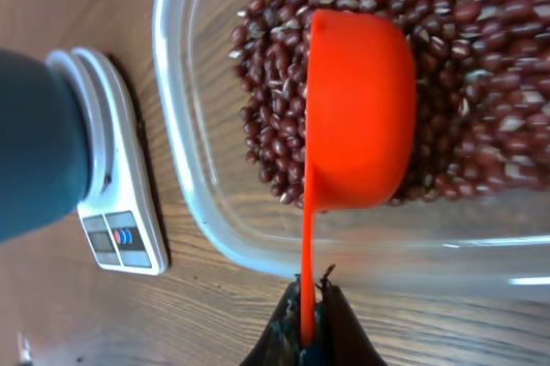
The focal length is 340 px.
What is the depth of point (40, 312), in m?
0.703
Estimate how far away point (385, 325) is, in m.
0.171
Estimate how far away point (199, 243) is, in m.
0.272
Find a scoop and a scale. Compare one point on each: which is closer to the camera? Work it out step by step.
Scoop: pixel (361, 71), depth: about 9.0 cm
Scale: pixel (115, 207), depth: about 31.0 cm
Compare the depths: 9.0 < 31.0
Answer: scoop
